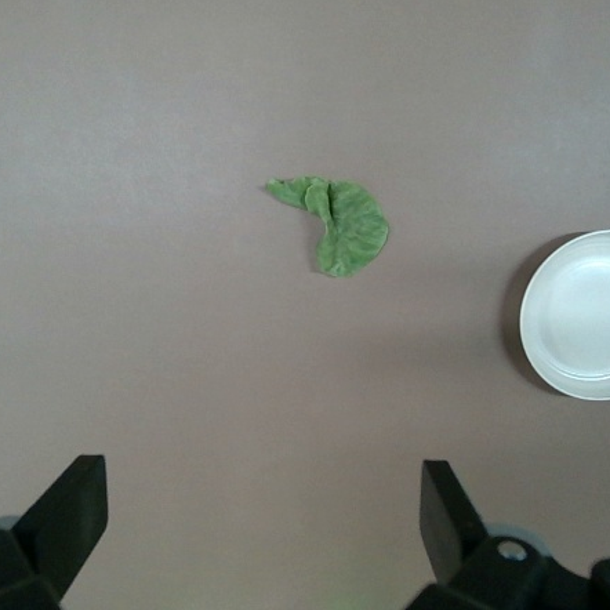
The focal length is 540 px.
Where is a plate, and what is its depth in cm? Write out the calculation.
Location: (607, 307)
Edge pixels: (607, 231), (607, 399)
Apparent size = 399 - 231 = 168 px
Real size: about 19.7 cm
Distance = focal length * real size / apparent size = 540 * 19.7 / 168 = 63.3 cm
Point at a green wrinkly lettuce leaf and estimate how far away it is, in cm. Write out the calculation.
Location: (356, 227)
Edge pixels: (309, 177), (367, 263)
Apparent size = sqrt((367 - 309)^2 + (263 - 177)^2) = 104 px
Real size: about 11.8 cm
Distance = focal length * real size / apparent size = 540 * 11.8 / 104 = 61.3 cm
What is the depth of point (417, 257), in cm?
61.9
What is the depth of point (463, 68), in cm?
58.7
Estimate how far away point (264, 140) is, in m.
0.602
